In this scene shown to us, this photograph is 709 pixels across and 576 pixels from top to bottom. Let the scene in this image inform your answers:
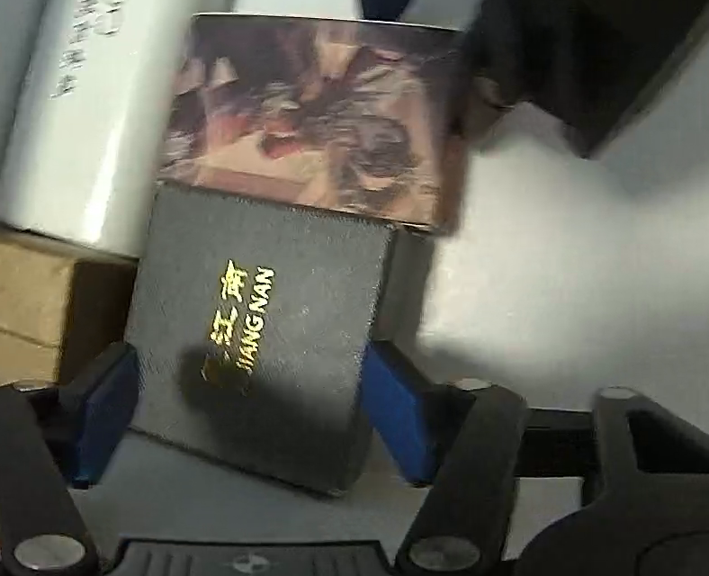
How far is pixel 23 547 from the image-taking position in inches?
2.37

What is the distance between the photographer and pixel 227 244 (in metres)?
0.170

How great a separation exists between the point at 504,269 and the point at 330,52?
0.251 feet

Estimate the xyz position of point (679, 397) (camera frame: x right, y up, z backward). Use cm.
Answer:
(9.2, -3.3, -17.2)

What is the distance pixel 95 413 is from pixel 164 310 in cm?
6.9

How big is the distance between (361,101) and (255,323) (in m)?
0.061

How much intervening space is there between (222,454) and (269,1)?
0.464ft

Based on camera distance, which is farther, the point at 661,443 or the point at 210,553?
the point at 661,443

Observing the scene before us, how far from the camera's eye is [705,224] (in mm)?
172

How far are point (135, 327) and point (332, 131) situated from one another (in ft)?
0.248

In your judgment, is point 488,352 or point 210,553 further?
point 488,352

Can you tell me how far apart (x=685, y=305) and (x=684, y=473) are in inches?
4.39

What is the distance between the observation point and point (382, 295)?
0.160m

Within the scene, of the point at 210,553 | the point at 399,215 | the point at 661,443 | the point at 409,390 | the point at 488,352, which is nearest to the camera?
the point at 210,553

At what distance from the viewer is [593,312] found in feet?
0.592

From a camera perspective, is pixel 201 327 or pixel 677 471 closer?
pixel 677 471

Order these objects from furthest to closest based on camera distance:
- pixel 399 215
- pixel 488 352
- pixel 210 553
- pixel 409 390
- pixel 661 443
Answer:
pixel 488 352, pixel 399 215, pixel 409 390, pixel 661 443, pixel 210 553

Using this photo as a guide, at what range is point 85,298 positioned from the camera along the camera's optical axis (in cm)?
17.4

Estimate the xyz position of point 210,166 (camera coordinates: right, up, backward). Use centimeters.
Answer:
(-3.7, 3.2, -17.1)

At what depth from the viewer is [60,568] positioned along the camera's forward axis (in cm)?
5.8

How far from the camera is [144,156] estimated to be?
0.630 ft

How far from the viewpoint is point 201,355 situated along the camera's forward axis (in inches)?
6.76

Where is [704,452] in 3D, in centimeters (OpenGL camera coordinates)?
(4.8, -2.3, -8.1)
